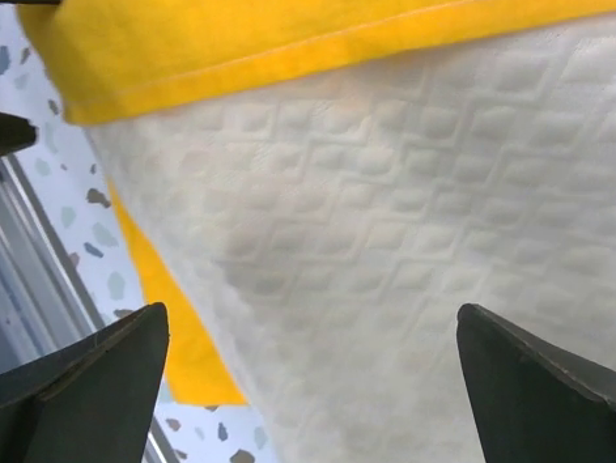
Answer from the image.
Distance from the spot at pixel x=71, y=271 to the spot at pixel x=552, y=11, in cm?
31 cm
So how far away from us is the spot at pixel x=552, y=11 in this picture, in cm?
12 cm
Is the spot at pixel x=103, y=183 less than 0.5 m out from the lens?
yes
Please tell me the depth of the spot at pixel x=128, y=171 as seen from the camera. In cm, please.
19 cm
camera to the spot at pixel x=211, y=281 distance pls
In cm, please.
18 cm
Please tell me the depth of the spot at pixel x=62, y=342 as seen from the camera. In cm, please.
35 cm
